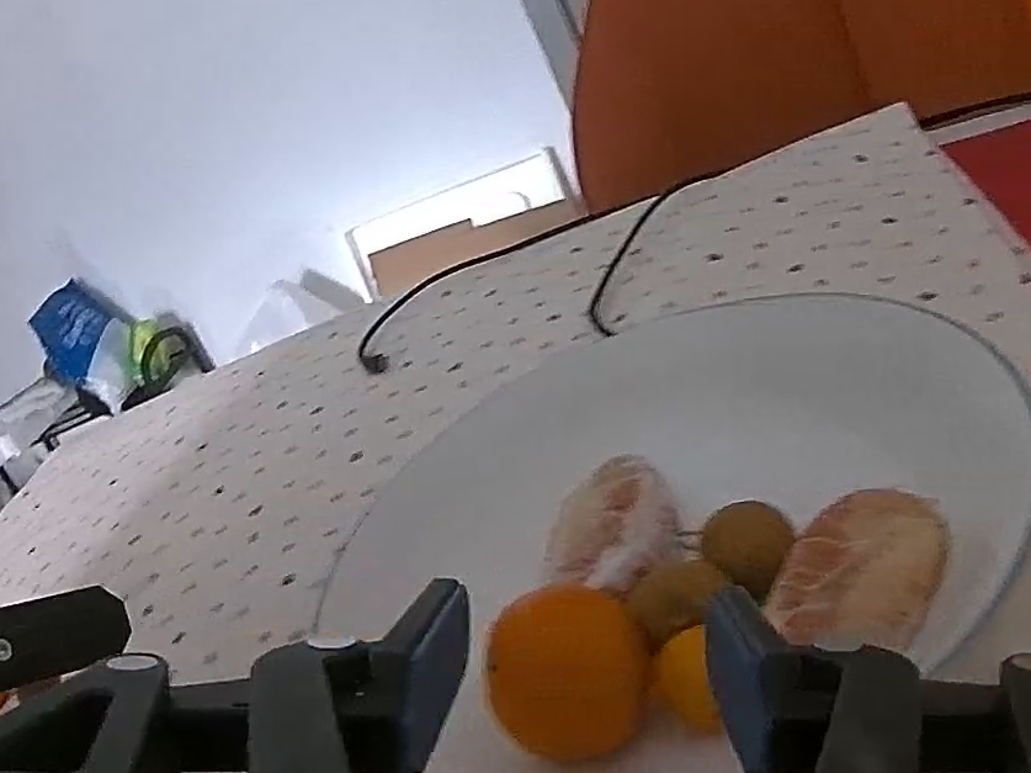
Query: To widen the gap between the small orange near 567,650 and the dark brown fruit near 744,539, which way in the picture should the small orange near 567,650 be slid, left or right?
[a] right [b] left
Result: b
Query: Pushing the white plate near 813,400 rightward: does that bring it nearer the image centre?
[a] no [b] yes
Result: a
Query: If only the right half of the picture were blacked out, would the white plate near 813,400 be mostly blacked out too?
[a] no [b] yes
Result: b
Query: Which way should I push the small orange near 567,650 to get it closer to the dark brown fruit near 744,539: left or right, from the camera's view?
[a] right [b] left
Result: a
